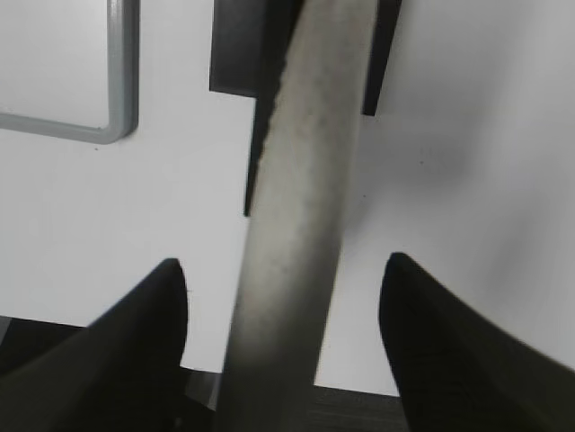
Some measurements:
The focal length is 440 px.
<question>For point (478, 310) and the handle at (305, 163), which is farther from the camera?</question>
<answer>Point (478, 310) is further.</answer>
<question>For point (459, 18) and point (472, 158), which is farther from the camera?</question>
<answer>Point (472, 158) is further.</answer>
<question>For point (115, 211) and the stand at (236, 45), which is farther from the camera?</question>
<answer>Point (115, 211) is further.</answer>
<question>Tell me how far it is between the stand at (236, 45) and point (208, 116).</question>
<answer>Around 37 mm.</answer>
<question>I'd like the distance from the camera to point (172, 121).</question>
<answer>It's roughly 214 mm from the lens.</answer>
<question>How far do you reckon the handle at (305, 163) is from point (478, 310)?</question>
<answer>It comes to 231 mm.</answer>
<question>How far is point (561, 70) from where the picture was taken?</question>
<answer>Approximately 199 mm.</answer>
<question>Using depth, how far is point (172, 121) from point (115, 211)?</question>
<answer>Roughly 63 mm.</answer>
